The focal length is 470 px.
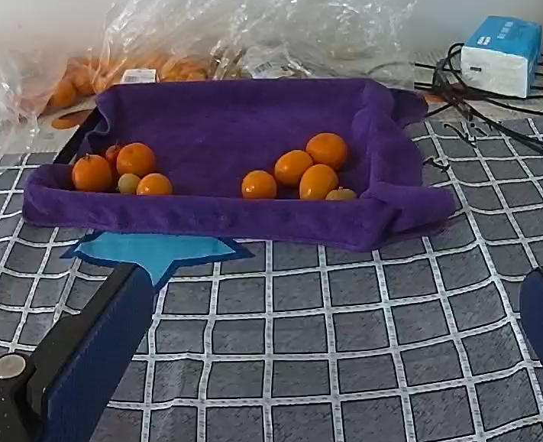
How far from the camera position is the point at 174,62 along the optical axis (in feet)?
1.958

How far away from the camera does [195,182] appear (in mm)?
457

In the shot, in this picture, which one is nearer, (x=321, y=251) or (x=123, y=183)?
(x=321, y=251)

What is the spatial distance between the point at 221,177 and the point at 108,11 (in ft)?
1.080

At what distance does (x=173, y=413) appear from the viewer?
0.944 ft

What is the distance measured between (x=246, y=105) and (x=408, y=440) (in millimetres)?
405

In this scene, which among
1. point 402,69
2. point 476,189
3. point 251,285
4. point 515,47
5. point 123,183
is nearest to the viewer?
point 251,285

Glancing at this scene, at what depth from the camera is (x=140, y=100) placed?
21.76 inches

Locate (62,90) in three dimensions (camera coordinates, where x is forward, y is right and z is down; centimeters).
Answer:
(60.3, -30.2, -17.0)

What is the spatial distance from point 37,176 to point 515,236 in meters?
0.447

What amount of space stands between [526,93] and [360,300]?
0.365 metres

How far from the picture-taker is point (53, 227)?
43.6 centimetres

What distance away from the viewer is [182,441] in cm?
27.5

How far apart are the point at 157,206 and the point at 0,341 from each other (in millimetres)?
184

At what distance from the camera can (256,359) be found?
1.036ft

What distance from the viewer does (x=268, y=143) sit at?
49.1cm

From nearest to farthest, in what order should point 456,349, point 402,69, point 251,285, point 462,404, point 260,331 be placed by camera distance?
point 462,404
point 456,349
point 260,331
point 251,285
point 402,69

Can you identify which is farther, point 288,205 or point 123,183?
point 123,183

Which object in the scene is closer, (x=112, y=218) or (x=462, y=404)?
(x=462, y=404)

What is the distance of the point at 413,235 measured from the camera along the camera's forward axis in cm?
37.6

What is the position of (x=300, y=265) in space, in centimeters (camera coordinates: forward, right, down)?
(37.4, 2.3, 3.6)

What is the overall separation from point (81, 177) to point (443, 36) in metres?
0.550

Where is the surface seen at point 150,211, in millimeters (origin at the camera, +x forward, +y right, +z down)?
(404, -106, -6)
